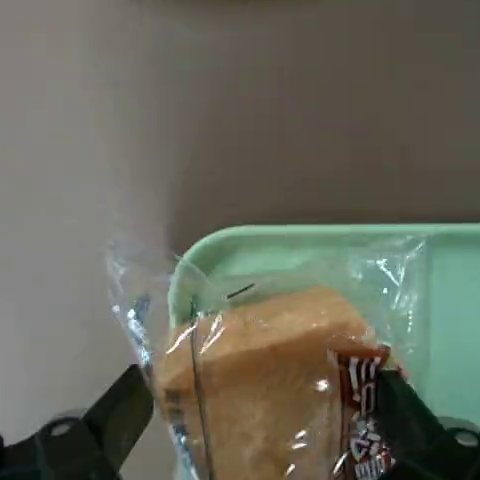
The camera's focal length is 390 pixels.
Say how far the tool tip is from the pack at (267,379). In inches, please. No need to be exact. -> 1 in
